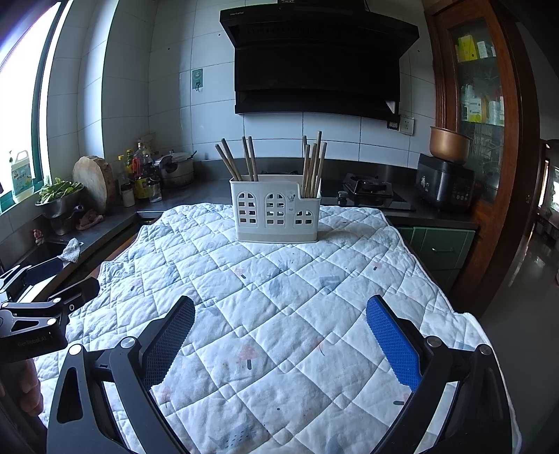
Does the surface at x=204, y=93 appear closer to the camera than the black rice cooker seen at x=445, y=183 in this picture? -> No.
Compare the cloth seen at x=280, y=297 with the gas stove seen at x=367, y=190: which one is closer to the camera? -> The closer one is the cloth.
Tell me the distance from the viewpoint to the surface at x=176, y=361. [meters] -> The surface at x=176, y=361 sits about 0.218 m away.
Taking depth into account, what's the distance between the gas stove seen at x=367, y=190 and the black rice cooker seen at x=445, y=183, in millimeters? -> Close to 378 mm.
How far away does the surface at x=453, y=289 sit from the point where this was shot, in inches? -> Roughly 33.0 in.
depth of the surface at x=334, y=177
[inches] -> Roughly 45.6 in from the viewpoint.
